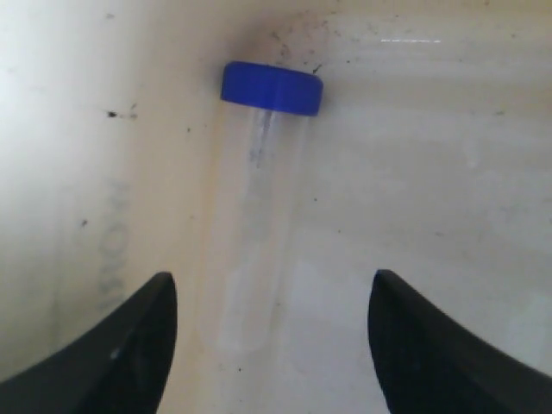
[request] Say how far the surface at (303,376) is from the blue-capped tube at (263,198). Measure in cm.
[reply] approx 7.2 cm
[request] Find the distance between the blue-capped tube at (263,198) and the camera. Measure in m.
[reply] Maybe 0.167 m.
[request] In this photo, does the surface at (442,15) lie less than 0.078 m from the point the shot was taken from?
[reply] no
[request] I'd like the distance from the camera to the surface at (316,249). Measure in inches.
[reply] The camera is 6.4 in from the surface at (316,249).
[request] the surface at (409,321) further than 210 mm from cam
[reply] no
